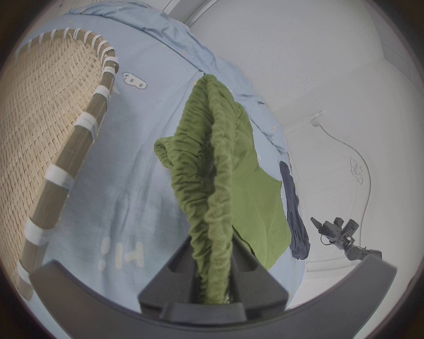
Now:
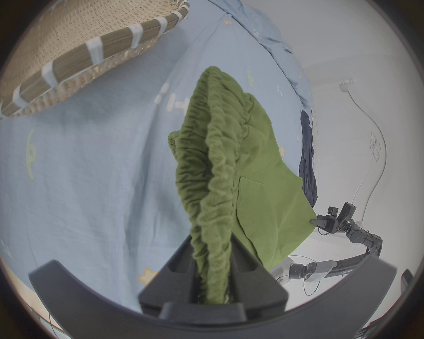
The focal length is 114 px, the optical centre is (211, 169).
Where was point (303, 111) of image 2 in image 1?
[281, 162]
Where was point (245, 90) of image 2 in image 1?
hidden
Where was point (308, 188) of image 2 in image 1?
[299, 240]
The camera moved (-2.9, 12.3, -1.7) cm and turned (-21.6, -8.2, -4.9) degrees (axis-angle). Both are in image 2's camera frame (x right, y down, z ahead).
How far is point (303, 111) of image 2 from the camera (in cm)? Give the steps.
Match in image 1: (281, 162)
Lens distortion: too large to triangulate
Depth ≈ 51.2 cm
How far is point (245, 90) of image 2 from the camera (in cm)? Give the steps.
Match in image 1: hidden, so can't triangulate
Depth ≈ 21.6 cm
